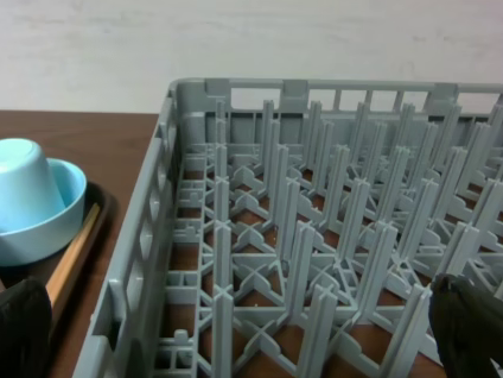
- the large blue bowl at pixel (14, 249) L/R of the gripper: left
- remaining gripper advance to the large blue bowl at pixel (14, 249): 179 mm
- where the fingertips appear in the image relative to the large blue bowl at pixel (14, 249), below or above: below
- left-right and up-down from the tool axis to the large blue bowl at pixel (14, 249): left: 174 mm, down: 114 mm
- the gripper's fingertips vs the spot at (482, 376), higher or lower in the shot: higher
